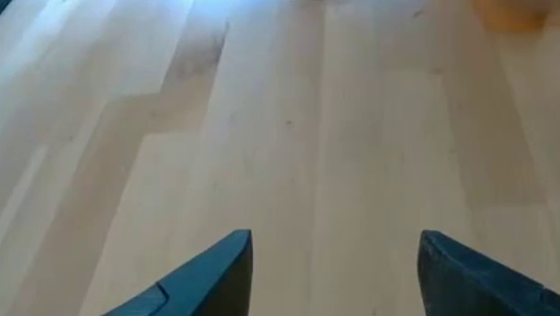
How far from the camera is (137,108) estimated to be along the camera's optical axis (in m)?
0.378

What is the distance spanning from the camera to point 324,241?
26.7 cm

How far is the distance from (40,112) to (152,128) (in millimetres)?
118

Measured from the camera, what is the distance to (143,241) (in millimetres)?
291

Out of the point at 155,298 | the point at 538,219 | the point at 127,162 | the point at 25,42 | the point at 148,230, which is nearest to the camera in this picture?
the point at 155,298

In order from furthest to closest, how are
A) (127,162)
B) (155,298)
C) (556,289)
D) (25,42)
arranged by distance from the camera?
(25,42) → (127,162) → (556,289) → (155,298)

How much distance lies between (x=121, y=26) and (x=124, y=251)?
27.0 cm

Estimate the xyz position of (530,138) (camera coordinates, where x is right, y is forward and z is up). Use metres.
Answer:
(0.168, 0.287, 0.013)

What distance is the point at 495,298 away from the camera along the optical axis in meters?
0.068

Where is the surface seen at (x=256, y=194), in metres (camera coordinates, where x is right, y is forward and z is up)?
(-0.016, 0.299, -0.025)

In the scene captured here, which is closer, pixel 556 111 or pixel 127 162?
pixel 556 111

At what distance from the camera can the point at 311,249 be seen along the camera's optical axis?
0.870 ft

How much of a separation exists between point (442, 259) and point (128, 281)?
0.233 m

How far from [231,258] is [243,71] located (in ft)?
1.025

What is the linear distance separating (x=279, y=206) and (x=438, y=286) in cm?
20.3

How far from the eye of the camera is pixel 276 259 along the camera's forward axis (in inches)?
10.46

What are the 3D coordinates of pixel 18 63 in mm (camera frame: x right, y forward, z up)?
(-263, 455, 95)

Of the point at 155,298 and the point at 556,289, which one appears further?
the point at 556,289

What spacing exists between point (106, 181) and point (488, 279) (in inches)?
12.01

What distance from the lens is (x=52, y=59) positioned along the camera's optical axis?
448mm

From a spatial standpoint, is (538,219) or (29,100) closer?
(538,219)

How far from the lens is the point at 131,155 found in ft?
1.129

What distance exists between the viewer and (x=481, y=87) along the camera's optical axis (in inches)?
12.73
